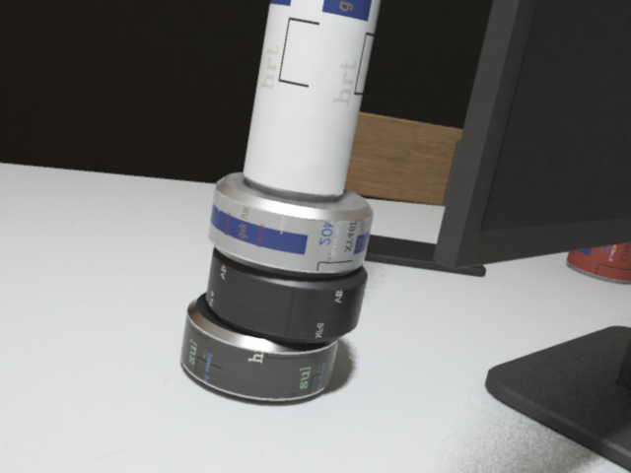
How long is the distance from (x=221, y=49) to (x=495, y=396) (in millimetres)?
3149

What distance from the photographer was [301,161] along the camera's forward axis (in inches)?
13.75

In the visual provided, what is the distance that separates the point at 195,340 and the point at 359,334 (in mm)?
144

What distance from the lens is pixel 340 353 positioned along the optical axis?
1.477ft

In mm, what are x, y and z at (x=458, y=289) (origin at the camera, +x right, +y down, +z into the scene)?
(125, 46, 628)

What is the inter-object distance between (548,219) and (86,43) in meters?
3.335

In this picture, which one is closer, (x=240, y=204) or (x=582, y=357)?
(x=240, y=204)

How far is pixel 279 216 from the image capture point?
343 millimetres

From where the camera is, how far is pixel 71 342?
1.307ft

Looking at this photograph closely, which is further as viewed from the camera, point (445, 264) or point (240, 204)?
point (240, 204)

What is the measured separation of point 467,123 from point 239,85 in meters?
3.324

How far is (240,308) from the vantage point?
36.1 cm

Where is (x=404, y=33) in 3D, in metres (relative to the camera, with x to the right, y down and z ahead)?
(0.432, -0.980, 3.497)

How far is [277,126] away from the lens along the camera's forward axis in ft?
1.141

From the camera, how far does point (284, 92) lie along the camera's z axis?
0.343 m

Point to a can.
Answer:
(285, 302)

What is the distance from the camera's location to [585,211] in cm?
26.1

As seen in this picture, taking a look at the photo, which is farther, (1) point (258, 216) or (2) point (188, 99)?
(2) point (188, 99)
